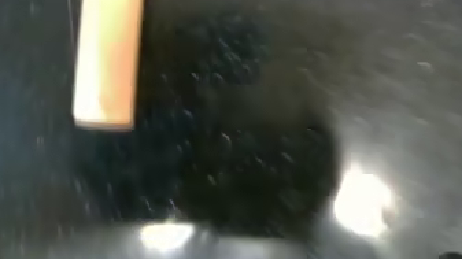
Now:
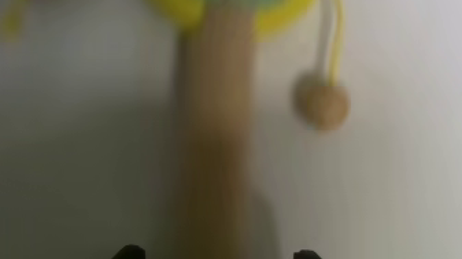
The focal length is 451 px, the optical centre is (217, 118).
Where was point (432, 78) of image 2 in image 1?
out of view
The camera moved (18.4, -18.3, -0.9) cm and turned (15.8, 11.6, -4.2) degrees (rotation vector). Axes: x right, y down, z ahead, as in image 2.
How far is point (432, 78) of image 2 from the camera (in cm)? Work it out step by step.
Same point in image 1: out of view, so can't triangulate
Estimated depth: about 15.5 cm
